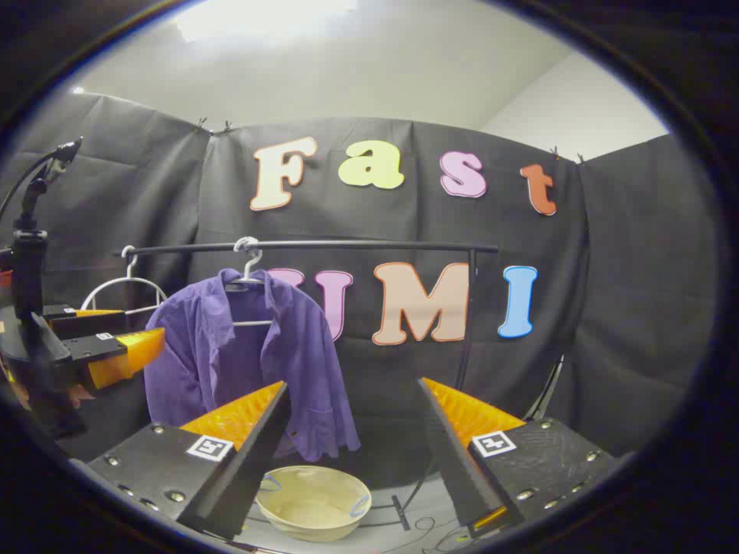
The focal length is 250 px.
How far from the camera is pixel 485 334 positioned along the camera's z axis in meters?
0.785

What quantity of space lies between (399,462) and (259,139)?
171.1 cm

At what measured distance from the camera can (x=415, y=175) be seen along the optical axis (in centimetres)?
82.1

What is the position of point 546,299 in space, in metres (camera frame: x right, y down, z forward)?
(0.685, 0.093, 0.776)

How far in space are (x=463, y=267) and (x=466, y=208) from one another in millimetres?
243

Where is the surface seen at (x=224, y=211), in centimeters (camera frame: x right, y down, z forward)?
(-54.8, -28.8, 79.8)

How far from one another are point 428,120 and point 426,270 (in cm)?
141.4

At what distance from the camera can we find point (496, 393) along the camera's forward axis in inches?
30.94

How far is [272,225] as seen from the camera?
2.666ft

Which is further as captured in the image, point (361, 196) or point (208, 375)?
point (361, 196)

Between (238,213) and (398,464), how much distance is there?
1358mm

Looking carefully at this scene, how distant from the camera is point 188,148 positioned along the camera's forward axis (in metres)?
0.694

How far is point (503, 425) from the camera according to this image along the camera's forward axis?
0.076 m

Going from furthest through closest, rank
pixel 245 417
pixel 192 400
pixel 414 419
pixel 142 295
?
pixel 414 419 → pixel 142 295 → pixel 192 400 → pixel 245 417

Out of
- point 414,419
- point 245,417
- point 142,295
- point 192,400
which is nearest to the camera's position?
point 245,417

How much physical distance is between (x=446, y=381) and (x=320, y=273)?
2.037 ft

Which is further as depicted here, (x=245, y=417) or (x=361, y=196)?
(x=361, y=196)

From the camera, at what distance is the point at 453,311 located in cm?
78.2

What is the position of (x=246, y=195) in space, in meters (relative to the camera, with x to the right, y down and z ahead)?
(-0.465, -0.363, 0.819)

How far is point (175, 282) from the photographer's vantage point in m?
0.672

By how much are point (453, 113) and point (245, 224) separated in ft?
5.666

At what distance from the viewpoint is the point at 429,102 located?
4.545 feet
